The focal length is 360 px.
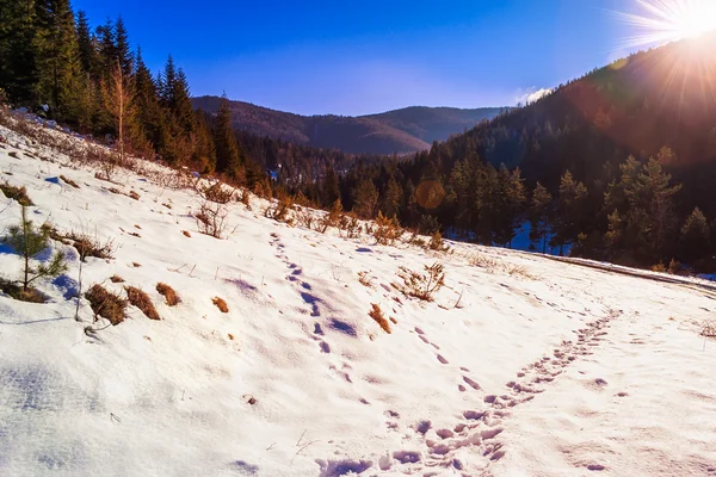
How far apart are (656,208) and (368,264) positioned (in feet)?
178

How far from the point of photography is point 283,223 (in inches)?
416

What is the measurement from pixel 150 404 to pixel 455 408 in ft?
10.1

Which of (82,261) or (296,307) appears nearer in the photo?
(82,261)

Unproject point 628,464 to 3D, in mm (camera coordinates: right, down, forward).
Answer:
(2128, 1780, 2867)

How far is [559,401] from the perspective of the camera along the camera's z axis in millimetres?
4211

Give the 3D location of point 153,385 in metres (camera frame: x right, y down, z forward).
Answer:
(-1.67, 1.20, 2.97)

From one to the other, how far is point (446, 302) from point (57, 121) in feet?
102

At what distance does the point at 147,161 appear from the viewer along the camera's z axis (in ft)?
55.3

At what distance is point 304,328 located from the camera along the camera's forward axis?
4.76 metres

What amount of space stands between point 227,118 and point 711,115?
98748 millimetres

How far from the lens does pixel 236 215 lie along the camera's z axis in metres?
9.29

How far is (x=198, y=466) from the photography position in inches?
98.3

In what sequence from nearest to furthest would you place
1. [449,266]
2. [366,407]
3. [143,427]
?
[143,427] → [366,407] → [449,266]

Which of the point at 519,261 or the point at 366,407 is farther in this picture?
the point at 519,261

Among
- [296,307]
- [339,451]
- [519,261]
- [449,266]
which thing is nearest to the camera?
[339,451]

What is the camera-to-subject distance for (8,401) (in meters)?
2.31

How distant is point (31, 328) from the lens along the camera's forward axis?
281cm

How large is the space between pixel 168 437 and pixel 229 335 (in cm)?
144

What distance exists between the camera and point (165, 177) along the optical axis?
12.7 meters

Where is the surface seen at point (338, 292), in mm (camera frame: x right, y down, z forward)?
(-312, 860, 5766)

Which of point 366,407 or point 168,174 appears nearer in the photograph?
point 366,407

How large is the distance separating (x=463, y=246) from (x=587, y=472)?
18147 mm
